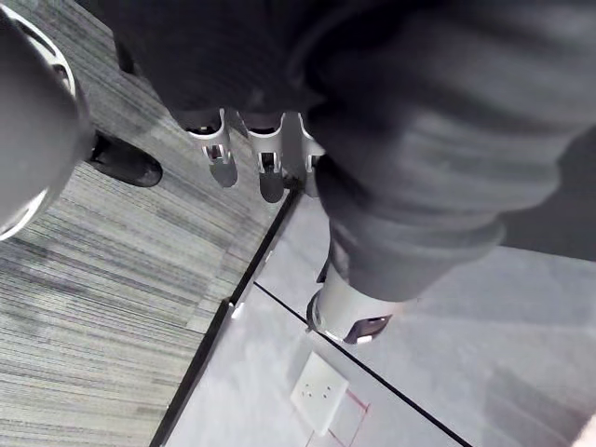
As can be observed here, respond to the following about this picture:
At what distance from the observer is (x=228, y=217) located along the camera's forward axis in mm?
681

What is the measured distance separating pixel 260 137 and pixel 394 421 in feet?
1.183

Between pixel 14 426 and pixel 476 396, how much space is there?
0.814m

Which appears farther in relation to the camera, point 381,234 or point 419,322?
point 419,322

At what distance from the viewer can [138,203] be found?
0.567 m

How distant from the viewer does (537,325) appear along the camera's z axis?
0.917ft

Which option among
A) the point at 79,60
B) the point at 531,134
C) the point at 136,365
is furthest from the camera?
the point at 136,365

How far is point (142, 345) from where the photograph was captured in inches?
25.03

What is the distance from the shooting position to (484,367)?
0.296 metres

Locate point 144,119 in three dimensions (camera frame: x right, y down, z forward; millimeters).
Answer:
(-308, -218, 540)

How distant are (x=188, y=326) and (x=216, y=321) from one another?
2.57 inches

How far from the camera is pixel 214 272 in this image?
2.270ft

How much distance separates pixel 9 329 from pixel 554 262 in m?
0.830

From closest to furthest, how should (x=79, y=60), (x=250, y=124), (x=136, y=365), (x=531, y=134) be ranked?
(x=531, y=134) < (x=250, y=124) < (x=79, y=60) < (x=136, y=365)

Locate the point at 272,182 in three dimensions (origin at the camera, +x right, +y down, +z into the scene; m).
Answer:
(-0.022, -0.034, 0.184)

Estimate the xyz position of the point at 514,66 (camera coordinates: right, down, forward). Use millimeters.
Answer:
(30, -24, 40)

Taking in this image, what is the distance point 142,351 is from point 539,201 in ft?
2.508

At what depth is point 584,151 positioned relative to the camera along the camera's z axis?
0.620ft

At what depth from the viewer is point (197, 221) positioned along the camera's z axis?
0.642 meters

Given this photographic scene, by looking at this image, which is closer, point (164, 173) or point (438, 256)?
point (438, 256)

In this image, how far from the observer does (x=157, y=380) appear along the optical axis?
0.675m

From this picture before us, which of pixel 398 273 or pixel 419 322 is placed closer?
pixel 398 273

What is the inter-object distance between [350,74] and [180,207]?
630 millimetres
